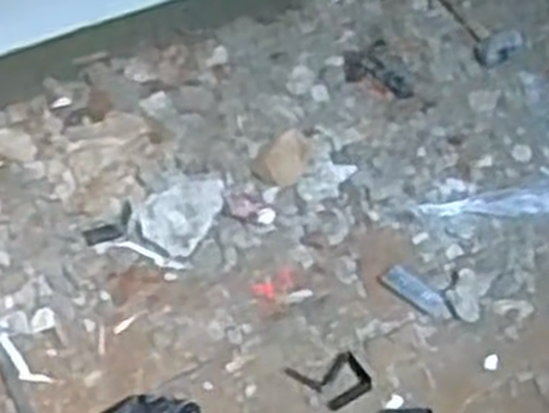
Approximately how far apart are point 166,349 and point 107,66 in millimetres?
611

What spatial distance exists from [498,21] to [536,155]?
324mm

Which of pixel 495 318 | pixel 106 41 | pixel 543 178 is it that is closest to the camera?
pixel 495 318

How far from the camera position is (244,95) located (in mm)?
1896

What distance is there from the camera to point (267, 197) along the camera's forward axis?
177.3 cm

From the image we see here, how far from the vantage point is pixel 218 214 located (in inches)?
68.98

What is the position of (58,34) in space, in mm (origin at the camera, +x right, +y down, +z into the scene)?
(-414, -329, 1974)

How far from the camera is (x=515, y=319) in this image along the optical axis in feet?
5.275

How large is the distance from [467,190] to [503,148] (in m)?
0.129

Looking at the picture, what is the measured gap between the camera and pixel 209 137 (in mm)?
1837

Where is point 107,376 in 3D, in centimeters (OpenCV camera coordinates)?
(-25.9, 26.4, 157.8)

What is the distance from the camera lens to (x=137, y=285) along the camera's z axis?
168.2 cm

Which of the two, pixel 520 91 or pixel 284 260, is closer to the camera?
pixel 284 260

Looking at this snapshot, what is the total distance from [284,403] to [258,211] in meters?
0.359

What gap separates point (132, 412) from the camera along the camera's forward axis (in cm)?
151.8

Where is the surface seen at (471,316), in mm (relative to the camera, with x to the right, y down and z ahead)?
(315, 175, 1608)

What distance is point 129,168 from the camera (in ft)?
5.900

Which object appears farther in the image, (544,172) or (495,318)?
(544,172)

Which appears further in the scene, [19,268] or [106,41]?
[106,41]

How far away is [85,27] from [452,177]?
2.523ft

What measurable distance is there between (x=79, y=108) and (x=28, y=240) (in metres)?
0.296

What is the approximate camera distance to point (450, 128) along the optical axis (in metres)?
1.840

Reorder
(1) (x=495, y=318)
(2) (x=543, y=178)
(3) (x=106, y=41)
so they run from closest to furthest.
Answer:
1. (1) (x=495, y=318)
2. (2) (x=543, y=178)
3. (3) (x=106, y=41)
